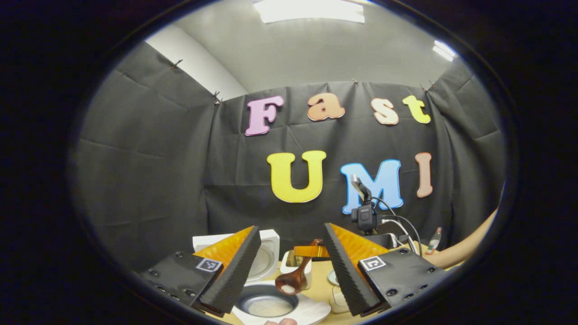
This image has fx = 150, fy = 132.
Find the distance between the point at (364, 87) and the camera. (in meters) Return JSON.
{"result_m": 0.759}
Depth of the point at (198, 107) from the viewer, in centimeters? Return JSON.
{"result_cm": 89.6}
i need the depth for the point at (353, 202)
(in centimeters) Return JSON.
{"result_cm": 64.9}
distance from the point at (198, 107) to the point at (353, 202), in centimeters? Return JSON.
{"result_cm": 129.6}
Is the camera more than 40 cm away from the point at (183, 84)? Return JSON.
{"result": true}
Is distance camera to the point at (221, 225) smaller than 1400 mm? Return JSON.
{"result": true}
